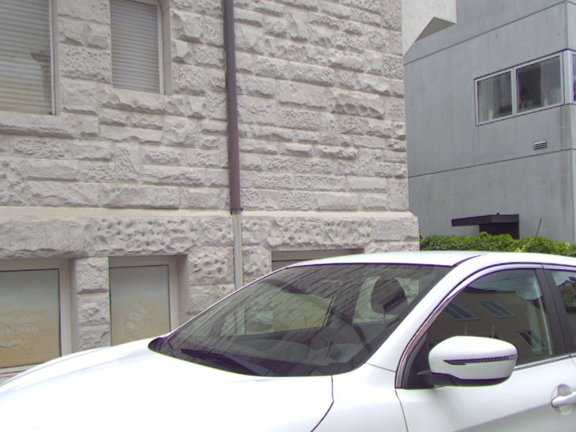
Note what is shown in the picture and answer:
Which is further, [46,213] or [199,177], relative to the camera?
[199,177]

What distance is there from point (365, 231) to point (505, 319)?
3.47 m

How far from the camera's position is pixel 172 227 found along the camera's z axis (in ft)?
18.2

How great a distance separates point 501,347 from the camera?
3671 millimetres

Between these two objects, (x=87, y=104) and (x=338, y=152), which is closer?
(x=87, y=104)

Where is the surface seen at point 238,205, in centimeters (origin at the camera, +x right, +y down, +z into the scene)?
(-56, -11, 614)

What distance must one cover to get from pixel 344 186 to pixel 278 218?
1159mm

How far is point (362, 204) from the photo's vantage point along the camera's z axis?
724cm

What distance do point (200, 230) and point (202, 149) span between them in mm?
821

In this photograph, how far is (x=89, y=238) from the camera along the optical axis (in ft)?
16.5

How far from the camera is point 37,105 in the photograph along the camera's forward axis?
5.09 m

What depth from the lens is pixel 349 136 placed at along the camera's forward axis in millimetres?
7209

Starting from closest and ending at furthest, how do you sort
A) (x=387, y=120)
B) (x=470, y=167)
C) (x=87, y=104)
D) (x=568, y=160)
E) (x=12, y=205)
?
1. (x=12, y=205)
2. (x=87, y=104)
3. (x=387, y=120)
4. (x=568, y=160)
5. (x=470, y=167)

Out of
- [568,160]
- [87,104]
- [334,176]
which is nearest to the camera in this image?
[87,104]

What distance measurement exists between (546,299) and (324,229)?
4055 millimetres

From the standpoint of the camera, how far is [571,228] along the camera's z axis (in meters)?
12.7

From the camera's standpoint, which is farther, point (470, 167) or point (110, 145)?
point (470, 167)

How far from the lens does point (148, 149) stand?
18.0ft

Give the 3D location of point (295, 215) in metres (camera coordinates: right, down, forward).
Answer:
(0.08, 0.00, 6.57)

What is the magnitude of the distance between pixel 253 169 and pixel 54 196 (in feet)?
7.29

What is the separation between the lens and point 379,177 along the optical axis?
293 inches

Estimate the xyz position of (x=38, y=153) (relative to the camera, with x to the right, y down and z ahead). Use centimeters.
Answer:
(-225, -55, 489)

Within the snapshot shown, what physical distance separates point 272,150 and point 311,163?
56 cm
